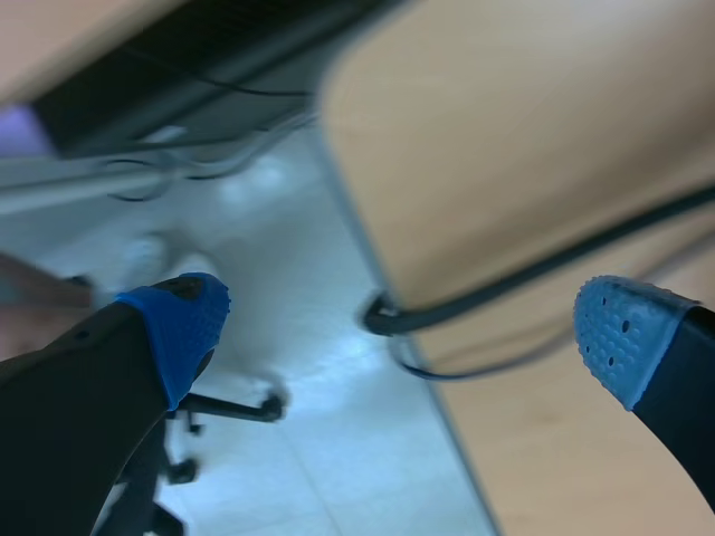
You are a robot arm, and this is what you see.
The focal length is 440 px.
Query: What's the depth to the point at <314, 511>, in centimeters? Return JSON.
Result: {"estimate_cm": 129.2}
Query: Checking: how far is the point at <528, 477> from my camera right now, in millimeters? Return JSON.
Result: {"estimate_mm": 345}
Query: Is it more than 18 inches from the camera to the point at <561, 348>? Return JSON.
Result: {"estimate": false}
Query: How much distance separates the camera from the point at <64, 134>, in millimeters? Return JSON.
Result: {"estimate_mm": 479}
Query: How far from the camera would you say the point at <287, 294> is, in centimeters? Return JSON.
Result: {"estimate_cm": 108.9}
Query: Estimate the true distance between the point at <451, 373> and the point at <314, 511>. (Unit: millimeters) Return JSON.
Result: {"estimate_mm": 1171}
